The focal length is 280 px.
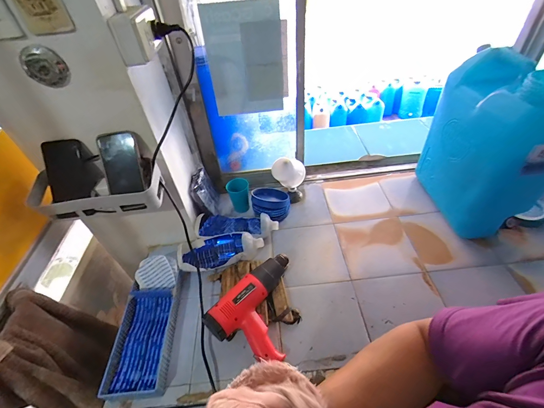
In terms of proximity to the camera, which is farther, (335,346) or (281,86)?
(281,86)

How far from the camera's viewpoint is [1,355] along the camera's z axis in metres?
0.491

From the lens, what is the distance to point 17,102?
52.1cm

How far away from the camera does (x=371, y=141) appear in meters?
1.150

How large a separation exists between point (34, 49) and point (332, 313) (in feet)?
2.592

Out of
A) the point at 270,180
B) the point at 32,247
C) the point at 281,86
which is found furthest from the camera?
the point at 270,180

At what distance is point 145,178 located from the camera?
2.049 feet

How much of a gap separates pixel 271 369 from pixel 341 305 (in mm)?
423

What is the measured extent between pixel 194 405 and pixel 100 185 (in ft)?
1.692

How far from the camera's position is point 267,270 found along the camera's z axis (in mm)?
688

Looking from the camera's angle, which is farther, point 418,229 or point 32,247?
point 418,229

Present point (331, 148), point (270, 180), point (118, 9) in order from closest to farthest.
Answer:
1. point (118, 9)
2. point (270, 180)
3. point (331, 148)

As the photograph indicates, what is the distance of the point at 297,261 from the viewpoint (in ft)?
2.582

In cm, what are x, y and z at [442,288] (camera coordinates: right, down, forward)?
(42.8, 21.3, 69.9)

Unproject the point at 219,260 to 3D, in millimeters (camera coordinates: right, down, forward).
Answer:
(-150, 162, 802)

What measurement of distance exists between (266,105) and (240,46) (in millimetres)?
179

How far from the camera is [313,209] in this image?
3.097ft

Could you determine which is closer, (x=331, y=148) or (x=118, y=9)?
(x=118, y=9)

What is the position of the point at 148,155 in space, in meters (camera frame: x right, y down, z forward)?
(-0.282, -0.110, 0.640)

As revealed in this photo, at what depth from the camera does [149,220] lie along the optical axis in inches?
29.75

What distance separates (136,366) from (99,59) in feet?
2.043

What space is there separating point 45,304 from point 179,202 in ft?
1.198

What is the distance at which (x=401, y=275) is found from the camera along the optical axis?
735 millimetres
